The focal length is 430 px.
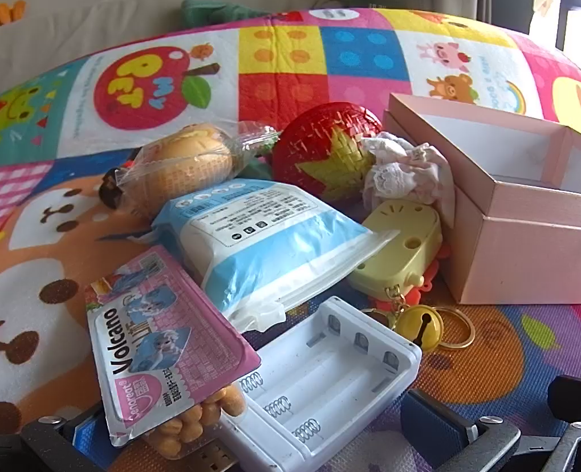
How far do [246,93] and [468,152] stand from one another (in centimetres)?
23.9

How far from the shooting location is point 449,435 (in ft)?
0.319

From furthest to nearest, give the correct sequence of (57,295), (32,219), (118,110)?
(118,110) > (32,219) > (57,295)

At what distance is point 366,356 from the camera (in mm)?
159

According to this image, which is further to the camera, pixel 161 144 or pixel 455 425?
pixel 161 144

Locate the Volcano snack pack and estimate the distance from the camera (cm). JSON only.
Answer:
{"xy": [165, 338], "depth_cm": 12.0}

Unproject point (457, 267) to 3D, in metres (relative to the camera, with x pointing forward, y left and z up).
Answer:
(0.204, -0.084, -0.014)

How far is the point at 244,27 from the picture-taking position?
1.648 ft

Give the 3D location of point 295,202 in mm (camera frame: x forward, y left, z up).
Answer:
(193, -2, 15)

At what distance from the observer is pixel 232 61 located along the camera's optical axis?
0.461 metres

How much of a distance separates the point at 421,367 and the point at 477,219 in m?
0.072

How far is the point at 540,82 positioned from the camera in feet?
1.650

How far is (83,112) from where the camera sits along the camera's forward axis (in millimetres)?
429

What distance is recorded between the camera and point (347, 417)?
13.5 centimetres

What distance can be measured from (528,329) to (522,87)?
0.439m

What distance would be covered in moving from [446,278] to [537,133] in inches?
9.54

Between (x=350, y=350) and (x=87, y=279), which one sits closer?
(x=350, y=350)

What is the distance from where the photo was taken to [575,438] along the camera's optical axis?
7.2 cm

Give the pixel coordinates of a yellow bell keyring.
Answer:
(421,325)

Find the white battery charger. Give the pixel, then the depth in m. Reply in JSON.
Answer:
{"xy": [324, 390], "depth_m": 0.147}
